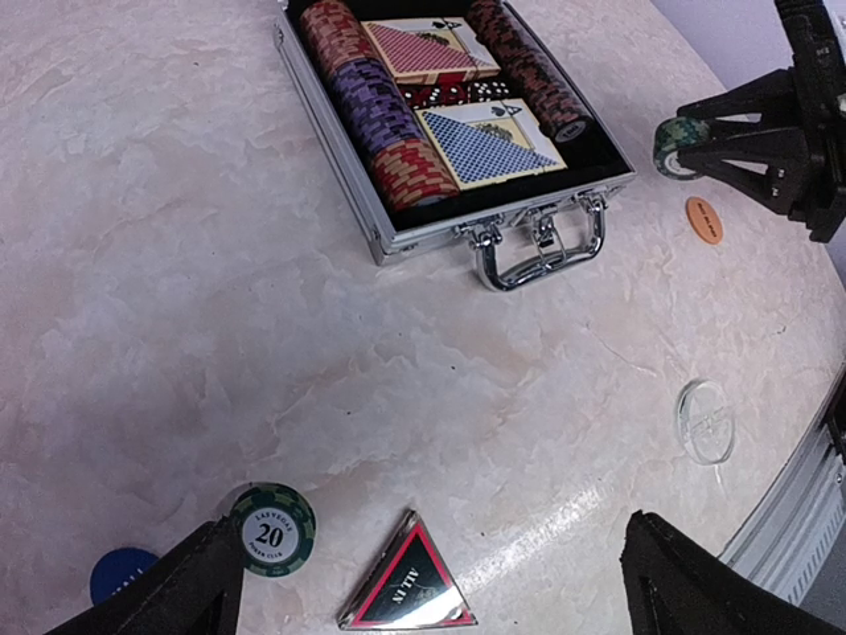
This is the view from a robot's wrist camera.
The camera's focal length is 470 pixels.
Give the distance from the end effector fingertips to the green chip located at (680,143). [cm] 25.5 cm
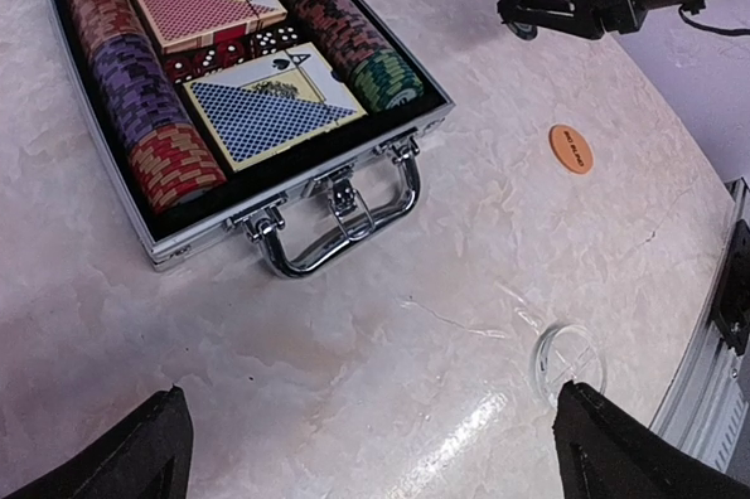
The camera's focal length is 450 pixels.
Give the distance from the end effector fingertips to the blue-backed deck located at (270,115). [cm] 18.2 cm
